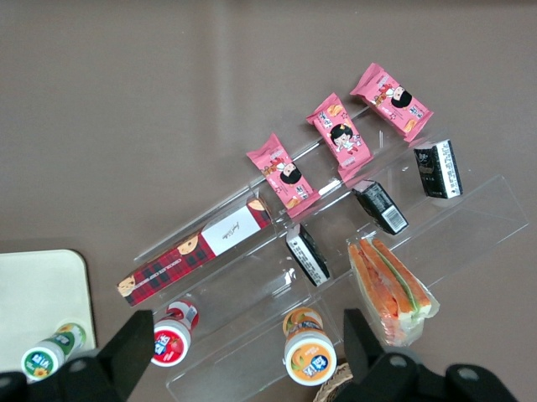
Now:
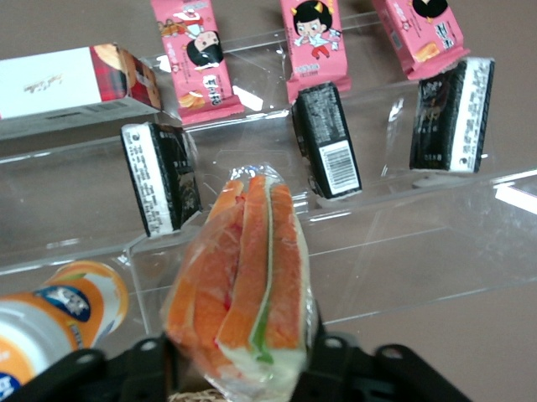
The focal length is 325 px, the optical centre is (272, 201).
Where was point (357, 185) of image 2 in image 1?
[405, 223]
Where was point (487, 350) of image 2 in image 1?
[517, 272]
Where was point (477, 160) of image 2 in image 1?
[459, 188]
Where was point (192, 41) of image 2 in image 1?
[282, 172]
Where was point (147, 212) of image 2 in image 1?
[311, 275]
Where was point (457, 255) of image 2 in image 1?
[468, 237]
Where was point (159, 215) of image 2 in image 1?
[318, 274]
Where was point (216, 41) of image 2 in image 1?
[294, 167]
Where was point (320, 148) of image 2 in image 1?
[382, 214]
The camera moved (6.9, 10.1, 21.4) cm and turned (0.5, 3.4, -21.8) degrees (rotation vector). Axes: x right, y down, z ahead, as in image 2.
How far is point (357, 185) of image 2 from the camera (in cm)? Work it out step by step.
In image 1: (405, 223)
Lens distortion: small
With the camera's turn undone = (405, 223) rotated by (-0.5, -3.4, 21.8) degrees = (366, 269)
Parallax in y = 269 - 185 = 84 px
Pixels from centre = 269 - 201 = 68 px
Depth = (focal length * move down - pixels from centre * move ahead) / parallax = (325 * 10.1 - 68 * 21.4) / 84 = (3282.5 - 1455.2) / 84 = 1827.3 / 84 = 21.8 cm
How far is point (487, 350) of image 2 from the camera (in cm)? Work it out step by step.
In image 1: (517, 272)
Lens distortion: small
With the camera's turn undone = (517, 272) rotated by (-0.5, -3.4, 21.8) degrees = (447, 352)
Parallax in x = 447 - 487 = -40 px
Pixels from centre = 447 - 272 = 175 px
Depth = (focal length * move right - pixels from centre * move ahead) / parallax = (325 * 6.9 - 175 * 21.4) / (-40) = (2242.5 - 3745) / (-40) = -1502.5 / (-40) = 37.6 cm
